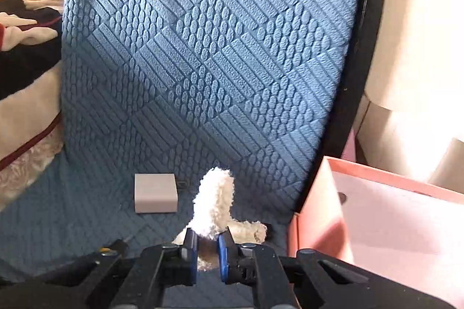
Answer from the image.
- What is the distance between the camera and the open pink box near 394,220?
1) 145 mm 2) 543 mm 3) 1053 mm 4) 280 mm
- 4)
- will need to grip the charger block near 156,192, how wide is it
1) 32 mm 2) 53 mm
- 2)
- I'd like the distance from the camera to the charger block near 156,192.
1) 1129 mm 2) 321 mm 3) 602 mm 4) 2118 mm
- 2)
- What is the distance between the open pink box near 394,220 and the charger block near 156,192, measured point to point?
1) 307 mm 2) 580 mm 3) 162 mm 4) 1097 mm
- 1)
